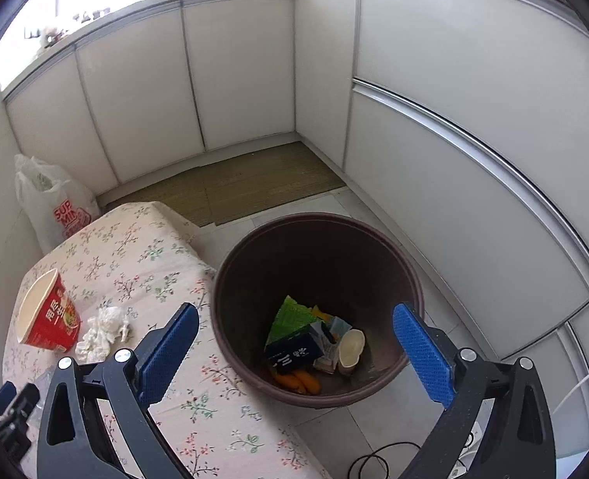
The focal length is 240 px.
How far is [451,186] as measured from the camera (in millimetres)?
403

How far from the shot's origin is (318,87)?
2.347 feet

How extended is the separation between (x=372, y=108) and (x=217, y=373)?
64.4 centimetres

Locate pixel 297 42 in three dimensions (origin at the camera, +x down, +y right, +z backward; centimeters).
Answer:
(-75.1, 1.0, -69.0)

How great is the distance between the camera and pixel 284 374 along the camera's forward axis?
0.435 meters

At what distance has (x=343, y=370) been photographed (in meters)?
0.414

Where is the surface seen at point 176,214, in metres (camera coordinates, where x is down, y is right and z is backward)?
(-0.067, -0.316, -0.584)

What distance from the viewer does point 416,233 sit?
1.828 ft

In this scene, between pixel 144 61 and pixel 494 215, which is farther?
pixel 144 61

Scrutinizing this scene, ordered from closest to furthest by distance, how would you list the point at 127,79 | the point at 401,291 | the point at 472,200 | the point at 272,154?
the point at 401,291 → the point at 472,200 → the point at 127,79 → the point at 272,154

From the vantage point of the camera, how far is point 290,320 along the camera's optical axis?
495mm

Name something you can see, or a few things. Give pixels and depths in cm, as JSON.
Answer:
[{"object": "blue carton", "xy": [295, 353], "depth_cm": 42.8}, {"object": "brown bin", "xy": [235, 265], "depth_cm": 31.8}]

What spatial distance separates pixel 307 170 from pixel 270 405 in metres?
0.865

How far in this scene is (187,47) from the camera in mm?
571

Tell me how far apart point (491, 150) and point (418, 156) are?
0.190 meters

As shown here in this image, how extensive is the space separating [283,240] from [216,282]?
4.97 inches

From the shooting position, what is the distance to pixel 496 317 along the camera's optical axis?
0.353m
